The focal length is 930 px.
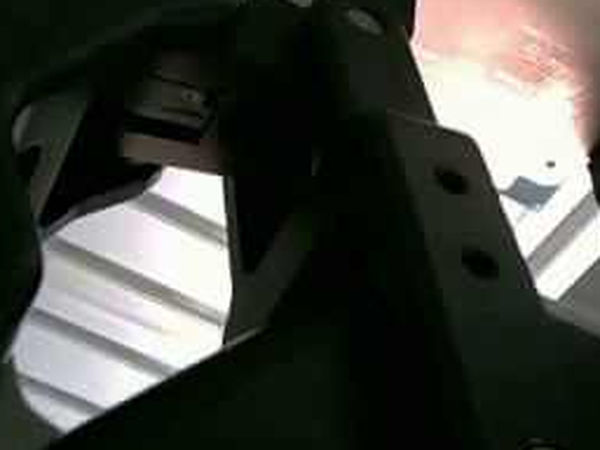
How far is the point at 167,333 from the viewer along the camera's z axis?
0.404 meters

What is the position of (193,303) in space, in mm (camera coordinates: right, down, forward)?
(-41, 30, 393)

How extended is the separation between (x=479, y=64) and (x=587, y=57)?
0.017 metres

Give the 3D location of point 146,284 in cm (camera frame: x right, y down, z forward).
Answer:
(-5.9, 2.2, 38.9)

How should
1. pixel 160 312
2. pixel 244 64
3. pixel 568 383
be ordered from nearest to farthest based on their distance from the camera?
pixel 568 383
pixel 244 64
pixel 160 312

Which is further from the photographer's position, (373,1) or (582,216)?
(582,216)

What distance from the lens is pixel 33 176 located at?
96 mm

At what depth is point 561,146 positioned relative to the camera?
15.0 centimetres

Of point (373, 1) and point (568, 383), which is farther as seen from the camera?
point (373, 1)

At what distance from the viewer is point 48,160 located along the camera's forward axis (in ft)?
0.320

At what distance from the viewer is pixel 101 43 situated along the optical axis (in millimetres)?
93

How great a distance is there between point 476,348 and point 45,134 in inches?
1.91

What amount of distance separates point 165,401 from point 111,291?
0.329 m

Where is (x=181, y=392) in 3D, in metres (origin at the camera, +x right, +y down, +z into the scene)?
(-0.008, 0.012, 0.070)

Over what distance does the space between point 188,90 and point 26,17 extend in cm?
2.0

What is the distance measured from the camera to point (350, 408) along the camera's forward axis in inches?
2.89

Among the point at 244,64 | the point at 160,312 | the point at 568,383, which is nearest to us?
the point at 568,383

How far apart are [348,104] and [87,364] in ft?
1.139

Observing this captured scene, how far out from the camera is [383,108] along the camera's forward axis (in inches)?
3.70

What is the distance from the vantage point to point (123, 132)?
106mm

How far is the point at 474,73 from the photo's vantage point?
14.3 cm
